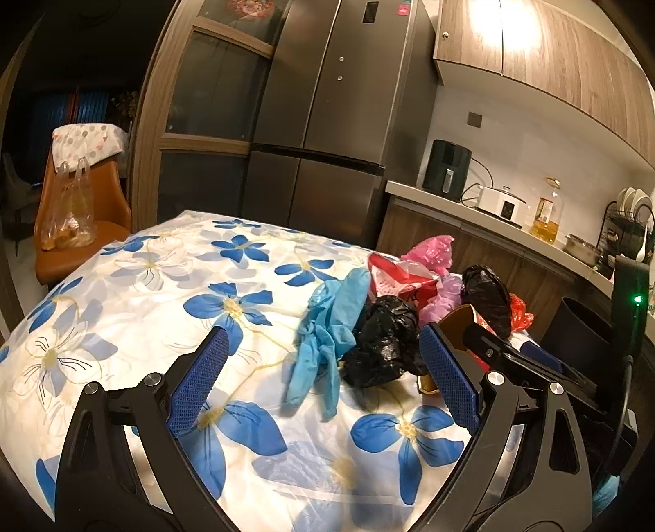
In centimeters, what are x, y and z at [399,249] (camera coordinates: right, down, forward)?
(31.3, -4.8, 101.6)

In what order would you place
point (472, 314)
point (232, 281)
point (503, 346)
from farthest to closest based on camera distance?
point (232, 281) > point (472, 314) > point (503, 346)

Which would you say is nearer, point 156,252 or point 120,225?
point 156,252

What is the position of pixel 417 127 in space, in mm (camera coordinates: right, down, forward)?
(473, -676, 1077)

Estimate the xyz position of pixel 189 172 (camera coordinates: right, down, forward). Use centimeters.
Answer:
(-63.7, -41.4, 100.5)

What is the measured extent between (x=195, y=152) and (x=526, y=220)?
179.2 cm

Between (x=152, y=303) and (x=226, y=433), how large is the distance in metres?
0.15

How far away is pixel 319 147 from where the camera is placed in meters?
0.96

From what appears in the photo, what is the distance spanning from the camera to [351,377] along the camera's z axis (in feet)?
0.60

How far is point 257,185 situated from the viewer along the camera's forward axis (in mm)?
1184

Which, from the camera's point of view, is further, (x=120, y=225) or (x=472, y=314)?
(x=120, y=225)

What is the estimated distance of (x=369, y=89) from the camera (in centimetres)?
78.3

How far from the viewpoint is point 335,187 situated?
3.159 ft

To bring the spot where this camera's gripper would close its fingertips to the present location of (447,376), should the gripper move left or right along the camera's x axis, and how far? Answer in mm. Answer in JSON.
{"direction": "right", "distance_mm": 49}

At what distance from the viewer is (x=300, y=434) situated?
13.2 cm

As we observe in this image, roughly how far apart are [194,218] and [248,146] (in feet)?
2.92

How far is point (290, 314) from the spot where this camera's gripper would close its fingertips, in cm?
13.0

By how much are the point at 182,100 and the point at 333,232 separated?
2.998 ft

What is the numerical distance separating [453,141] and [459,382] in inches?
61.18

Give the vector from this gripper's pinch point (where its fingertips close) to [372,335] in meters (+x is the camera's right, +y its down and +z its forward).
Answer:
(0.037, 0.022, 0.050)

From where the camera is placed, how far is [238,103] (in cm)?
107.2

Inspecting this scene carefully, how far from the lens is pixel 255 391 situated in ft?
0.50

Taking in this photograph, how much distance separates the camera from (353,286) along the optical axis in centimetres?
22.0

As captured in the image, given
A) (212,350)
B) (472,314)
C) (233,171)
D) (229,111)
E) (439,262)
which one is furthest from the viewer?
(233,171)

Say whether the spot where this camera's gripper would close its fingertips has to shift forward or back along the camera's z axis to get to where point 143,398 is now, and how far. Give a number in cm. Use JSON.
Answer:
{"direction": "back", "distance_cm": 7.7}

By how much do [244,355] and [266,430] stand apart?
6.9 cm

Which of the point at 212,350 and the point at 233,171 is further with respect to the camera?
the point at 233,171
